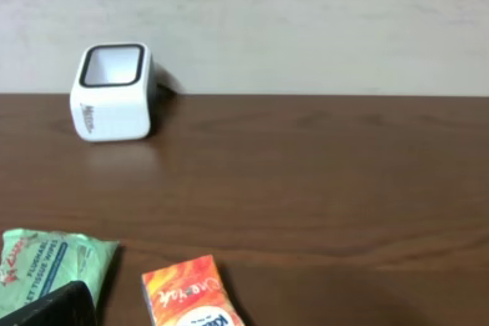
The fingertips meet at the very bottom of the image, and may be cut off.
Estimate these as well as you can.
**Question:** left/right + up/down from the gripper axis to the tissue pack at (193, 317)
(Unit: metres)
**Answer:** 0.061 metres left; 0.112 metres down

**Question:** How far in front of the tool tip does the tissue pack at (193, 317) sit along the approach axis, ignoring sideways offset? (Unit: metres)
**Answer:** 0.114 metres

